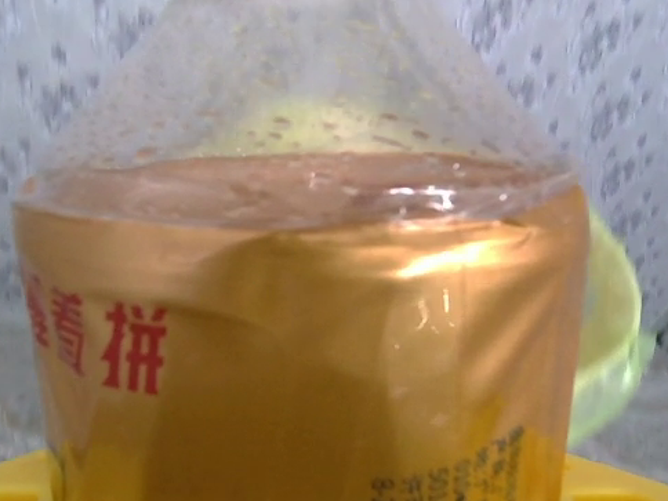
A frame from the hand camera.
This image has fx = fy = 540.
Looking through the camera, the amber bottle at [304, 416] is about 4.9 cm away.
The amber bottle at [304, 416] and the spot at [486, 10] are 49.2 cm apart.
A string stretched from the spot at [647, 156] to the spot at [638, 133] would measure 4.1 cm.
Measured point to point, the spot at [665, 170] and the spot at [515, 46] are 27.5 cm apart.
